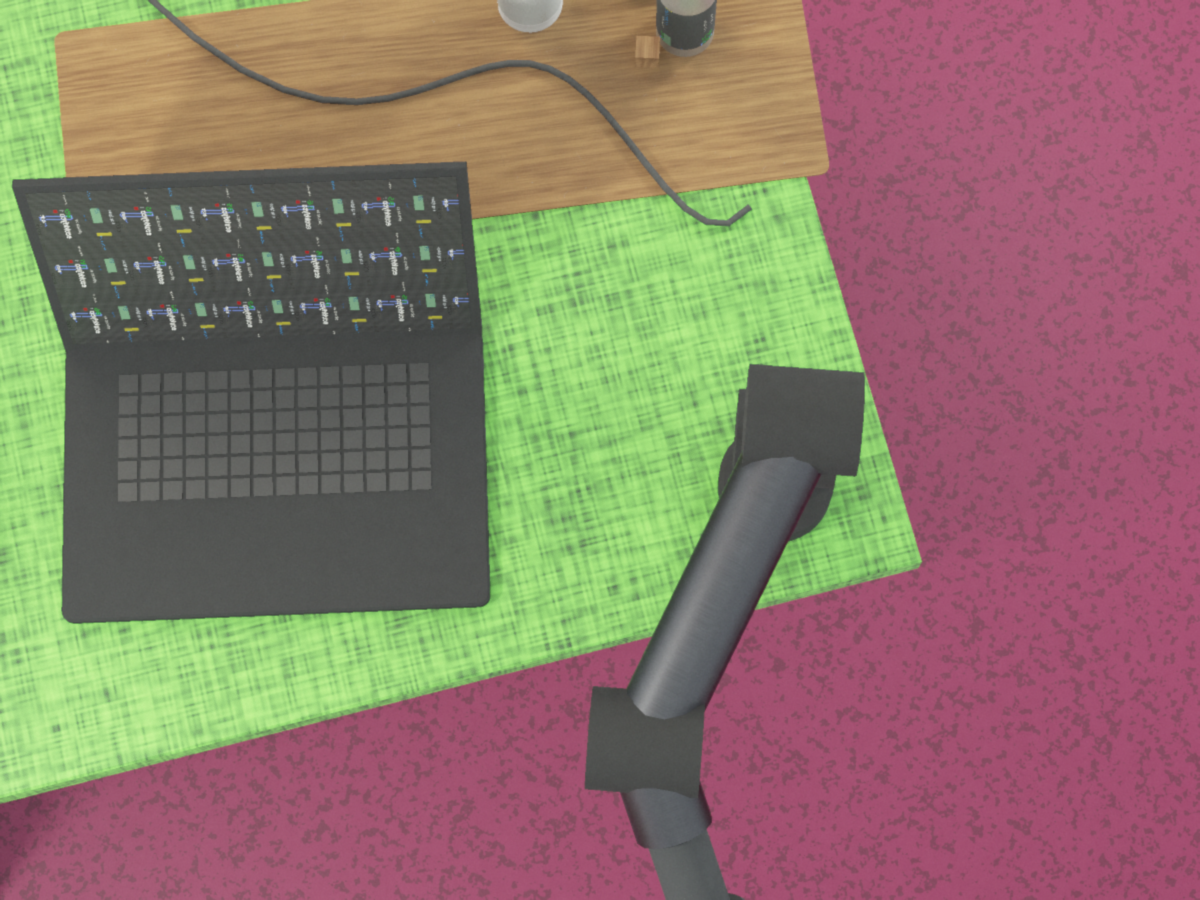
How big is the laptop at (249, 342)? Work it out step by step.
True size: about 37.5 cm
Edge pixels: (243, 170), (261, 615)
Size in pixels = sqrt((261 - 243)^2 + (615 - 170)^2) = 445 px
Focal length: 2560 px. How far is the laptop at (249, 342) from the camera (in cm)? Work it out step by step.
Distance = focal length * true size / size in pixels = 2560 * 37.5 / 445 = 215.7 cm
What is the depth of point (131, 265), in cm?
208.6
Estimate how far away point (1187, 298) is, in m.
2.868
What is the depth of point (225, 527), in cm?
213.9
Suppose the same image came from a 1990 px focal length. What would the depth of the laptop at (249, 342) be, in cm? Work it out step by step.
Distance = focal length * true size / size in pixels = 1990 * 37.5 / 445 = 167.7 cm
